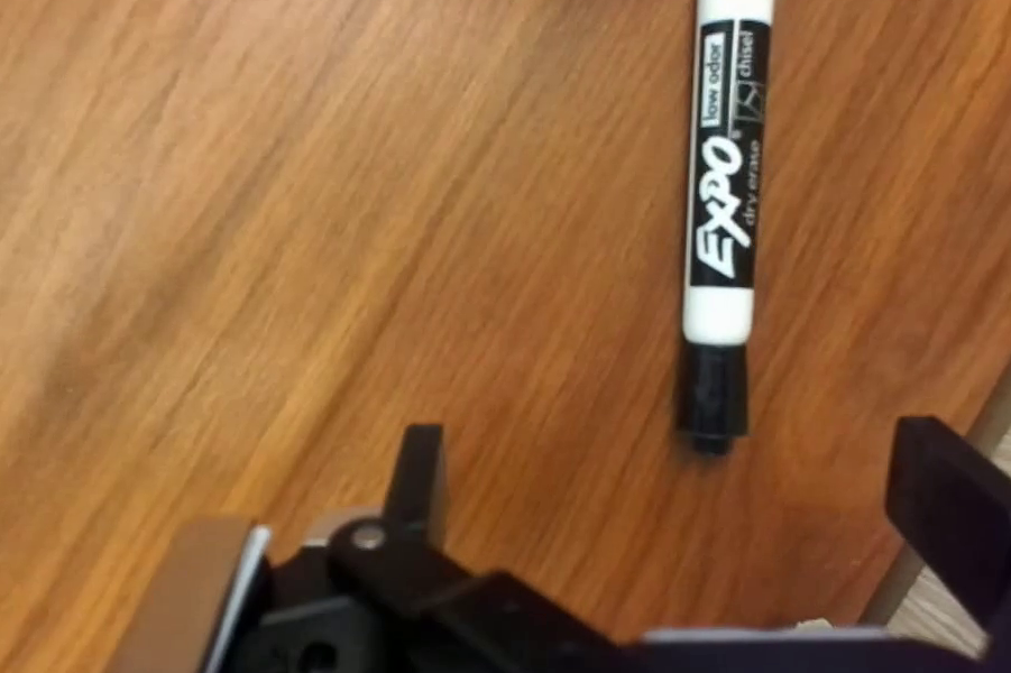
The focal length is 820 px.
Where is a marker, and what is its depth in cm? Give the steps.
Pixel: (725, 174)
Edge pixels: (688, 202), (759, 206)
Size in the image = √((759 - 688)² + (206 - 202)²) = 71 px
Real size ≈ 1.7 cm
Distance = focal length · real size / size in the image = 820 · 1.7 / 71 = 19.6 cm
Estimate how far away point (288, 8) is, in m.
0.195
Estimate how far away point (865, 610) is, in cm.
22.6
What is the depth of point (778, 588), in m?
0.223
